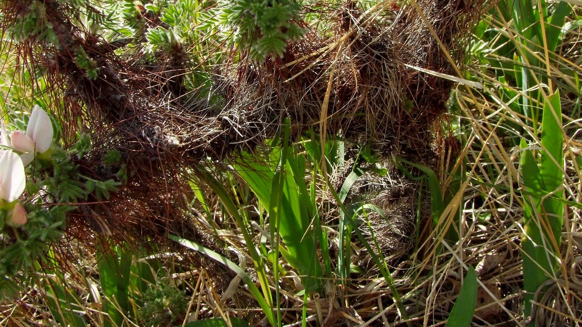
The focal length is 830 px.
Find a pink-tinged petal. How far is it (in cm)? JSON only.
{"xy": [10, 175], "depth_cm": 34.1}
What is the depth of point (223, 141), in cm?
40.4
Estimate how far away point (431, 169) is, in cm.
47.4
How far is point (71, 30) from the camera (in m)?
0.374
